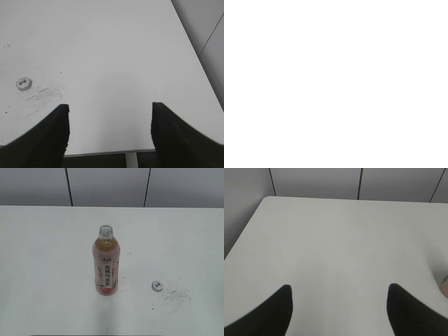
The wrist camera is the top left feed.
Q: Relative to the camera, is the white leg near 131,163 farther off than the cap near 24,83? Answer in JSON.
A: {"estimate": true}
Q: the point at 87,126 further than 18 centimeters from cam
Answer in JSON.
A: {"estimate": true}
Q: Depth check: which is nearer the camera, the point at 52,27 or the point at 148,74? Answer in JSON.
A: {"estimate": "point at 148,74"}
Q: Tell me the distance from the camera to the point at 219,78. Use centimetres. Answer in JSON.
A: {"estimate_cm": 45.4}
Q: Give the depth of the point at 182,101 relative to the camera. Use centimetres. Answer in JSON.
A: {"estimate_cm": 39.9}
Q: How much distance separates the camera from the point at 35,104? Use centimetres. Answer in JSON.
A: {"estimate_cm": 38.2}
